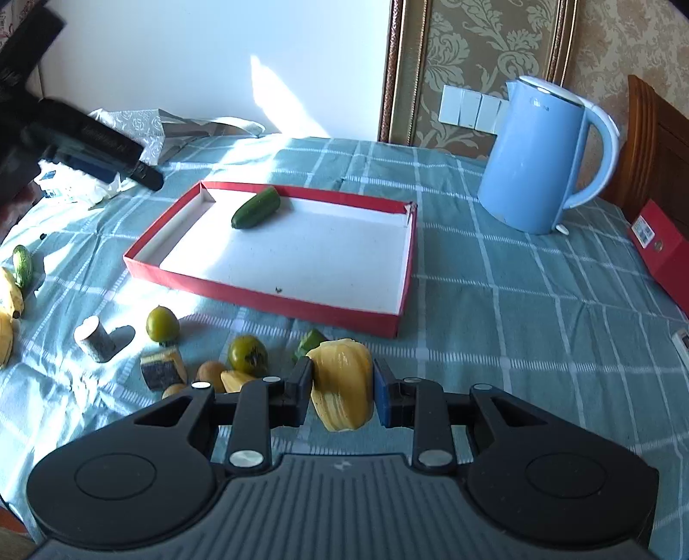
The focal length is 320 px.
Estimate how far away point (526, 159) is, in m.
0.391
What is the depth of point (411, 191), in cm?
49.5
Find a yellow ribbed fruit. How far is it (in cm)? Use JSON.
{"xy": [345, 401], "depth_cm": 12.8}
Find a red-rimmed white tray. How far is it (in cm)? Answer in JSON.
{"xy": [259, 297], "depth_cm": 29.3}
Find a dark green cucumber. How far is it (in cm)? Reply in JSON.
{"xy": [256, 208], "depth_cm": 39.4}
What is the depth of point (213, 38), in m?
0.598
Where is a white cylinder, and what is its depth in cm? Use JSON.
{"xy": [95, 338], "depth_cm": 24.5}
